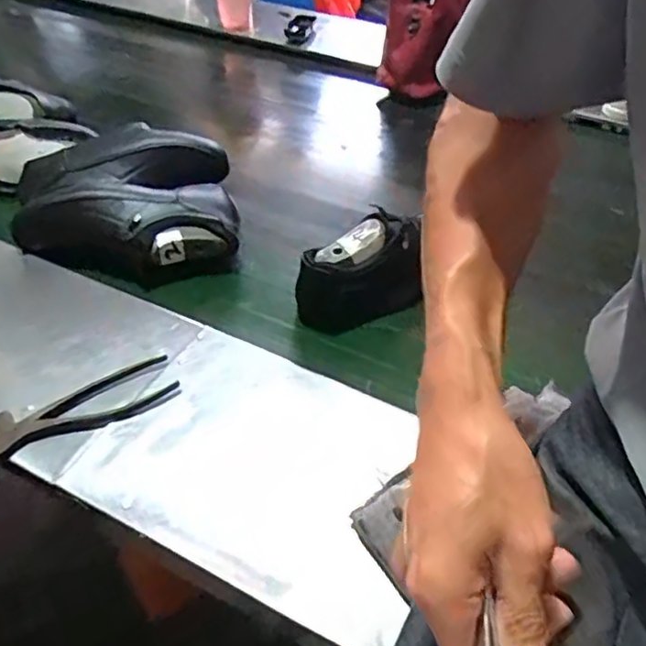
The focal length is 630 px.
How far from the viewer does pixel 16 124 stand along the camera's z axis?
924 mm

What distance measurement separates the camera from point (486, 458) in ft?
0.986

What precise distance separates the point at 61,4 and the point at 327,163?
79.2cm

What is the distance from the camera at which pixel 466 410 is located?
31.5 cm

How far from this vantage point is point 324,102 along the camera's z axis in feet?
4.395

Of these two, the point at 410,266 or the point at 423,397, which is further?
the point at 410,266

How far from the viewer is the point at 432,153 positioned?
0.401 meters

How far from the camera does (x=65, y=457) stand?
622 millimetres

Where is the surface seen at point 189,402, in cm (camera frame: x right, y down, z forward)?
(-13.4, 7.9, 65.2)

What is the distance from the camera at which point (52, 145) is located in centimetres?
93.9

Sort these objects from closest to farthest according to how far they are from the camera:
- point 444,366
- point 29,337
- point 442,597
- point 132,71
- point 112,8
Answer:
point 442,597 < point 444,366 < point 29,337 < point 132,71 < point 112,8

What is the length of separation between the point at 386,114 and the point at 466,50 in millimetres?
898

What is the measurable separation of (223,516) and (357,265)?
1.026 feet

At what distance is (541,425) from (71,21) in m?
1.433

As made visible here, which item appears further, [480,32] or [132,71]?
[132,71]

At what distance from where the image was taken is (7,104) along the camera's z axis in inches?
41.57

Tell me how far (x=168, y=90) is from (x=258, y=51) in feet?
0.778

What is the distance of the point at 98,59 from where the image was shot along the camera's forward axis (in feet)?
4.238

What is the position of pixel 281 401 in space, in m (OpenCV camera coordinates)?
(-0.041, 0.080, 0.657)

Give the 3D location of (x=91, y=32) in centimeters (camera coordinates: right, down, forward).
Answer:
(-53.5, -67.3, 143.7)

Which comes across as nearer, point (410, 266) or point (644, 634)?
point (644, 634)

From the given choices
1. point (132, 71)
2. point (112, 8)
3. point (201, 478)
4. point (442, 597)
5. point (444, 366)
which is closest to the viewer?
point (442, 597)

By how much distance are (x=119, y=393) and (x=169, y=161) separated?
15.22 inches
